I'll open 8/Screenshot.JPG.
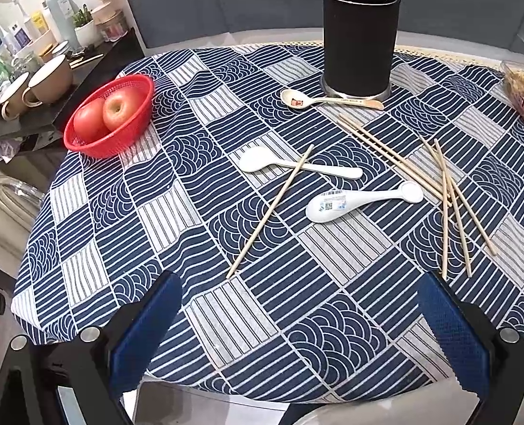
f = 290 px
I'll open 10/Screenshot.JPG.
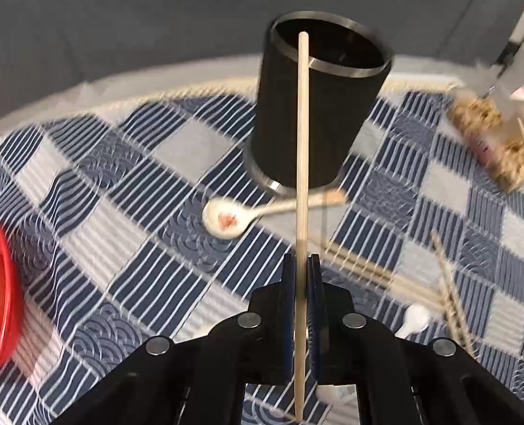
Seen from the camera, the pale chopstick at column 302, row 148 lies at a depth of 0.124 meters.
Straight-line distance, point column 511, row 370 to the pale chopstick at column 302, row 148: 0.346 meters.
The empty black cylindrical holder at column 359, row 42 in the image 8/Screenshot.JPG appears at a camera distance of 0.318 meters.
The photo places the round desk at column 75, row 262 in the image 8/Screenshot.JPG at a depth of 0.316 meters.
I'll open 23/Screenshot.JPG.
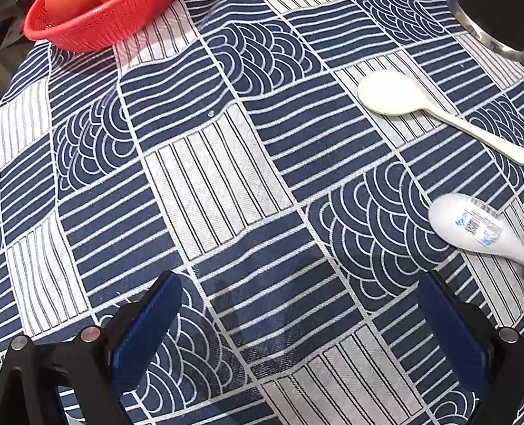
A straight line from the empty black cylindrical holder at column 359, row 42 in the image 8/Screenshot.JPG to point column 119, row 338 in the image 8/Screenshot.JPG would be 0.391 meters long.
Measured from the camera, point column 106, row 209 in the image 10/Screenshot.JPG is 0.269 meters away.
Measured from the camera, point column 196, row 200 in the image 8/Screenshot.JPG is 0.339 meters away.
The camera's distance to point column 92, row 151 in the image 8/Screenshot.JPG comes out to 0.365 meters.
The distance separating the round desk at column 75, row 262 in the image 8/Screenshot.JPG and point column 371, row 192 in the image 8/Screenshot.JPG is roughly 0.368 meters.
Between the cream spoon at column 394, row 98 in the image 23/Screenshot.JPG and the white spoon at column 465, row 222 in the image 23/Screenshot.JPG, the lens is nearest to the white spoon.
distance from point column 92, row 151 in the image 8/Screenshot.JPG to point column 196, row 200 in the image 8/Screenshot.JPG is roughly 0.186 meters
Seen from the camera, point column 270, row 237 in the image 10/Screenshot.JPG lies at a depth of 0.272 meters.
